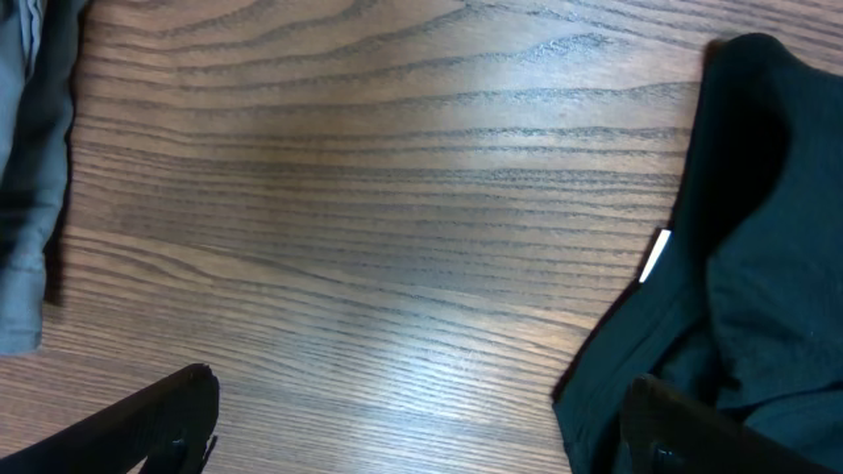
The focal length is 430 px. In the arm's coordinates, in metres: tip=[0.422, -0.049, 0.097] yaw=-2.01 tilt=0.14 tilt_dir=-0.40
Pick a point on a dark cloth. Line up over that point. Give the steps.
Dark cloth: pixel (727, 327)
Going straight down, the gripper lands at: (422, 242)
Error right in the picture ≈ 0.143 m
Error up in the picture ≈ -0.037 m
Picture right, in the arm's axes = (cos(yaw), sin(yaw)) = (cos(-2.01), sin(-2.01)) = (-0.425, -0.905)
Picture up, in the arm's axes = (-sin(yaw), cos(yaw)) = (0.905, -0.425)
Move = error right × picture right + error up × picture up = 0.143 × (-0.425, -0.905) + (-0.037) × (0.905, -0.425) = (-0.094, -0.114) m
Target = tip + move = (0.422, -0.049) + (-0.094, -0.114) = (0.328, -0.163) m
Length of the move = √((-0.094)² + (-0.114)²) = 0.148 m
Lined up already (within 0.02 m)? 0.148 ≥ 0.02, so no
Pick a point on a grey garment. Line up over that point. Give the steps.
Grey garment: pixel (30, 59)
Going straight down, the gripper lands at: (422, 242)
Error right in the picture ≈ -0.126 m
Error up in the picture ≈ 0.072 m
Picture right, in the arm's axes = (cos(yaw), sin(yaw)) = (cos(-2.01), sin(-2.01)) = (-0.425, -0.905)
Picture up, in the arm's axes = (-sin(yaw), cos(yaw)) = (0.905, -0.425)
Move = error right × picture right + error up × picture up = -0.126 × (-0.425, -0.905) + 0.072 × (0.905, -0.425) = (0.119, 0.083) m
Target = tip + move = (0.422, -0.049) + (0.119, 0.083) = (0.541, 0.034) m
Length of the move = √(0.119² + 0.083²) = 0.145 m
Lined up already (within 0.02 m)? 0.145 ≥ 0.02, so no
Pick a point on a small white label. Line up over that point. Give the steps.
Small white label: pixel (663, 237)
Going straight down, the gripper lands at: (422, 242)
Error right in the picture ≈ 0.108 m
Error up in the picture ≈ 0.005 m
Picture right, in the arm's axes = (cos(yaw), sin(yaw)) = (cos(-2.01), sin(-2.01)) = (-0.425, -0.905)
Picture up, in the arm's axes = (-sin(yaw), cos(yaw)) = (0.905, -0.425)
Move = error right × picture right + error up × picture up = 0.108 × (-0.425, -0.905) + 0.005 × (0.905, -0.425) = (-0.041, -0.100) m
Target = tip + move = (0.422, -0.049) + (-0.041, -0.100) = (0.381, -0.149) m
Length of the move = √((-0.041)² + (-0.100)²) = 0.108 m
Lined up already (within 0.02 m)? 0.108 ≥ 0.02, so no
